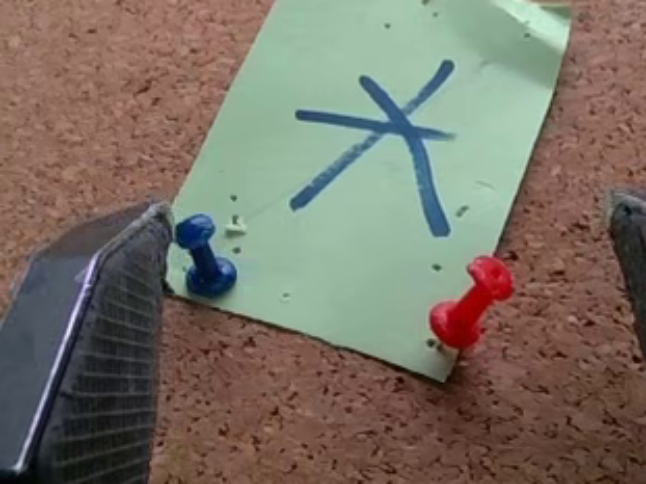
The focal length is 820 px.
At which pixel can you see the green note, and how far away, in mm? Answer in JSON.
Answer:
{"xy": [385, 158], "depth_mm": 133}

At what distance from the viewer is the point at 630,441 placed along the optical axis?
10.2 cm

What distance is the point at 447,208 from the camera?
0.125 metres

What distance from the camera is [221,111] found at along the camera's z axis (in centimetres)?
14.6

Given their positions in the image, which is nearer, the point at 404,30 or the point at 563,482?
the point at 563,482

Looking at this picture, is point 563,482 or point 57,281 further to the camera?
point 563,482

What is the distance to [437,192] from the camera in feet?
0.417

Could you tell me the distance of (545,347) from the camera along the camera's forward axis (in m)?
0.110

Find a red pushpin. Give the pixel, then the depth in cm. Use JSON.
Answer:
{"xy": [466, 306], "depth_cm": 10.5}

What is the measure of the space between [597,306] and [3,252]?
9.4 centimetres

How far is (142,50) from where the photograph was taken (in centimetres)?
16.0

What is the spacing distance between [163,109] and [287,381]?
6.2 cm

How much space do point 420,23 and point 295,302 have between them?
60mm

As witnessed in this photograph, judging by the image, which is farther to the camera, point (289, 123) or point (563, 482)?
point (289, 123)

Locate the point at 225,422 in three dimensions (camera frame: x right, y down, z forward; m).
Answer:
(-0.013, 0.024, 0.112)

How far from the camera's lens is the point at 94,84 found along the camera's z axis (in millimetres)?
157

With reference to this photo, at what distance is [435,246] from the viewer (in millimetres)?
122

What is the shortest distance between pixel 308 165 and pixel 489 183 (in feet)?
0.096

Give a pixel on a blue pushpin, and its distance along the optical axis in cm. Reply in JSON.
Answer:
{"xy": [202, 258], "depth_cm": 12.1}

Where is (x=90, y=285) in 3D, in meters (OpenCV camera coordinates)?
(-0.022, 0.004, 0.079)
